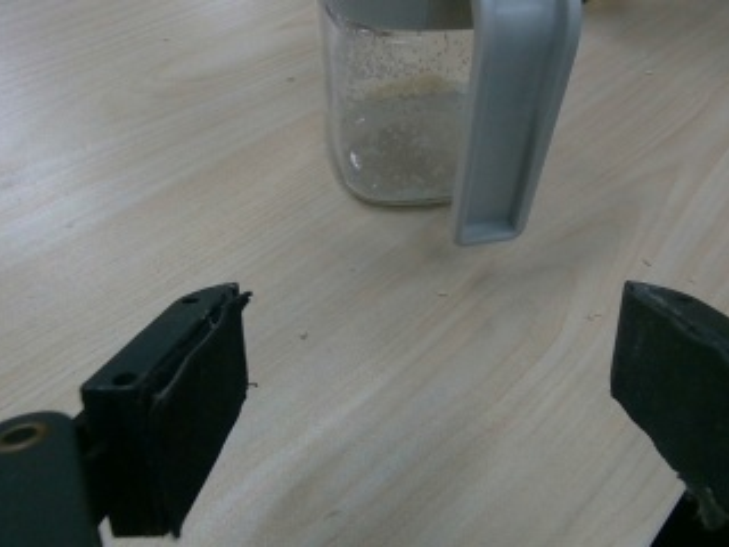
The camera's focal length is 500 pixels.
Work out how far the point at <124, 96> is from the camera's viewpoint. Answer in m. 0.226
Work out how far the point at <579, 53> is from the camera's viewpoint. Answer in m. 0.249
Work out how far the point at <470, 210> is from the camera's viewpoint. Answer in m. 0.150
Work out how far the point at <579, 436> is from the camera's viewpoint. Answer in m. 0.133
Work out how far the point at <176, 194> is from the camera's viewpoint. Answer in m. 0.189
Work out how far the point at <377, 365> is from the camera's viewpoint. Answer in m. 0.147
